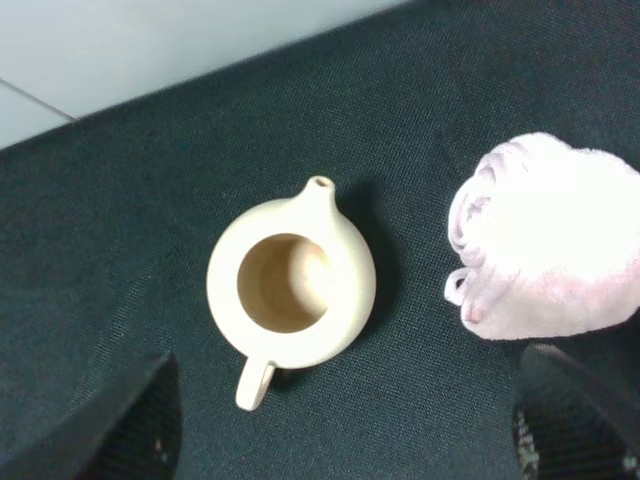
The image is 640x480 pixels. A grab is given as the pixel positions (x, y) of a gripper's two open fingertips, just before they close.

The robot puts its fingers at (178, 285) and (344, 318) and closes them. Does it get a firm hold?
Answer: No

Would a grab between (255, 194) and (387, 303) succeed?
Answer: Yes

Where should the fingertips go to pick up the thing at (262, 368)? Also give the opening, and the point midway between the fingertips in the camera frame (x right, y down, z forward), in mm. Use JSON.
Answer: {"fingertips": [[218, 228], [303, 375]], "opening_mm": 90, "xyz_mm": [-34, 31, 321]}

